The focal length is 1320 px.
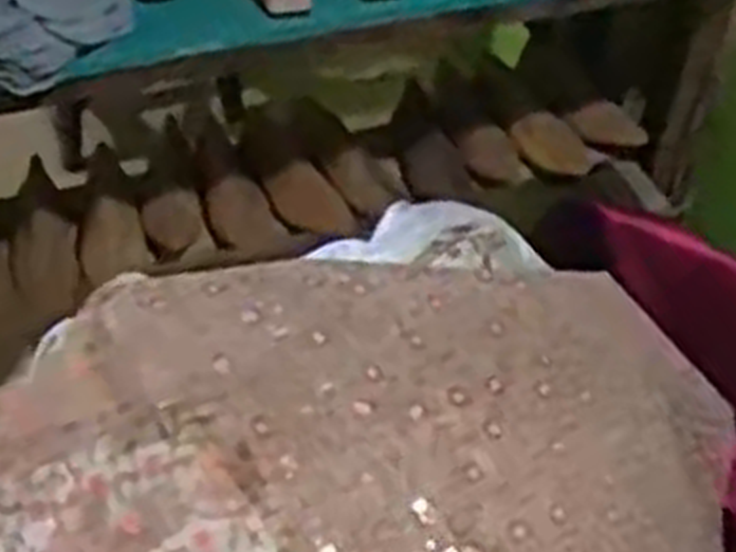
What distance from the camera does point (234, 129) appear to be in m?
2.103

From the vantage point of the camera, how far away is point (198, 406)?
88.6 centimetres

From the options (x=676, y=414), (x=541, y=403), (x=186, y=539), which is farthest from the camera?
(x=676, y=414)

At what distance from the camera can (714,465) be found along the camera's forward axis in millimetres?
1302

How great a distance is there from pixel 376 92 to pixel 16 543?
1.529 meters

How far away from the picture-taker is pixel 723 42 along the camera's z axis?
1679mm

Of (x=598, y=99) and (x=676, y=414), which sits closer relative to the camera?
(x=676, y=414)

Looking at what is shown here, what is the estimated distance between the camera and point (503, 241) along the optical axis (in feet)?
3.923

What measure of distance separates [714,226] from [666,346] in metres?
0.636

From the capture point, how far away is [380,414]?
2.990 ft

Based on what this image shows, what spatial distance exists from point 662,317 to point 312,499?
0.772 metres

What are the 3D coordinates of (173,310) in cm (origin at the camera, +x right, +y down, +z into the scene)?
(-13.3, 2.3, 89.7)

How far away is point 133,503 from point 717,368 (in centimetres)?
85.1

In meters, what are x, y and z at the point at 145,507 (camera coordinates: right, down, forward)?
(-0.151, 0.157, 0.888)

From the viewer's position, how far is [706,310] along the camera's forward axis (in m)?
1.532

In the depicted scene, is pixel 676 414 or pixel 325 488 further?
pixel 676 414

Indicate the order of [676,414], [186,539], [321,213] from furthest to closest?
[321,213], [676,414], [186,539]

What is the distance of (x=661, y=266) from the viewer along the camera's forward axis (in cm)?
152.9

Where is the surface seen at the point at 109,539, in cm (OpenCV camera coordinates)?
(-17.6, 17.9, 88.6)

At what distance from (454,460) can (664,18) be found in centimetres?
99.1

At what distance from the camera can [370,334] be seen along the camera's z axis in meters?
0.948

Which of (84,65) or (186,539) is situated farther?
(84,65)

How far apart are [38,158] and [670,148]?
0.857 m
